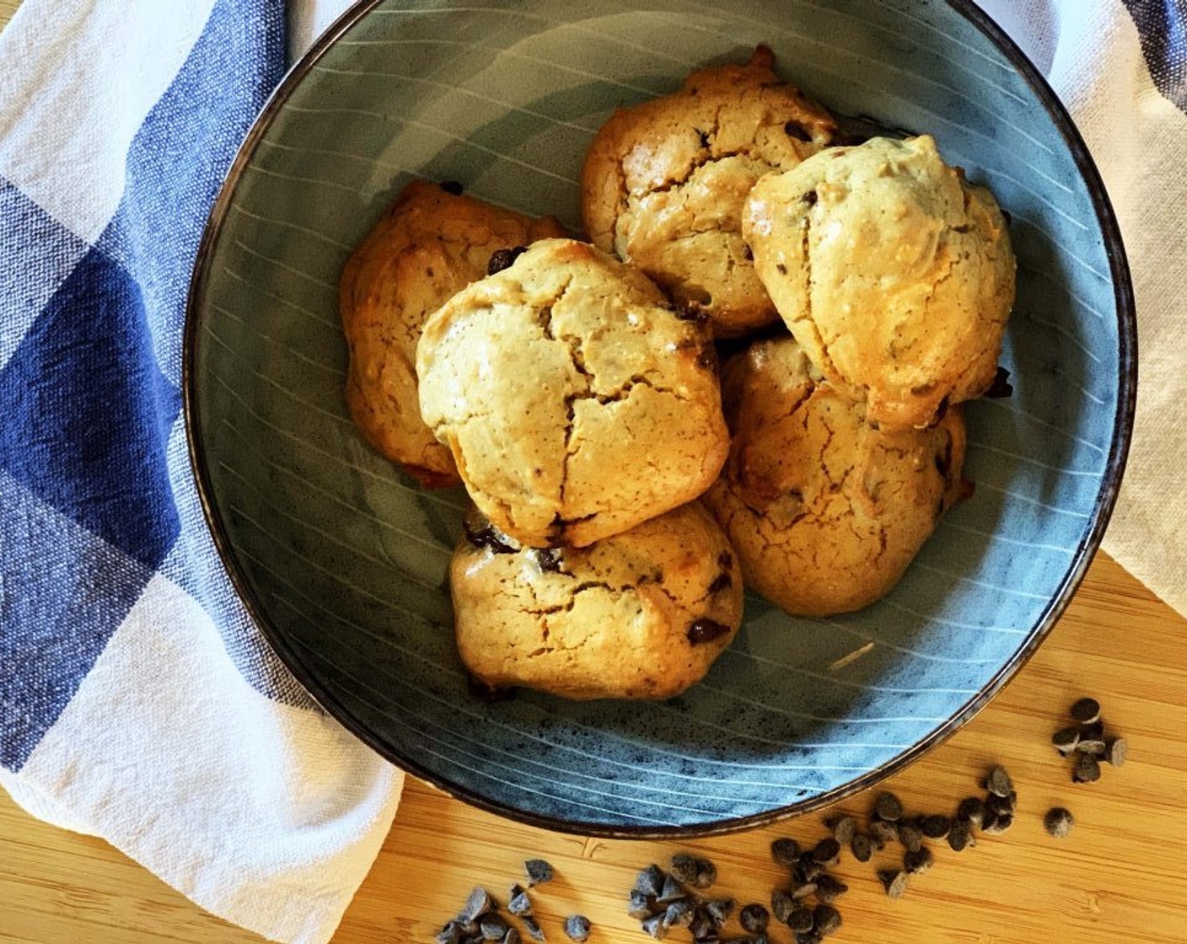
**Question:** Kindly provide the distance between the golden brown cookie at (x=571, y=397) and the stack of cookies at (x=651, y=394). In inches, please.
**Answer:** 0.6 inches

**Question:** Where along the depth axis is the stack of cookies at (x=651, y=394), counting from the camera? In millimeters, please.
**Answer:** 364 millimeters

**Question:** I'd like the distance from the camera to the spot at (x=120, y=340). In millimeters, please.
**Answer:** 432 millimeters

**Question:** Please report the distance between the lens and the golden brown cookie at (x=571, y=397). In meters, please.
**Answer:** 0.364 meters

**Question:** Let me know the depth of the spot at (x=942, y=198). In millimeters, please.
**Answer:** 359 millimeters

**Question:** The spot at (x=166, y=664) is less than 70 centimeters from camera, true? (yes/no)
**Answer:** Yes

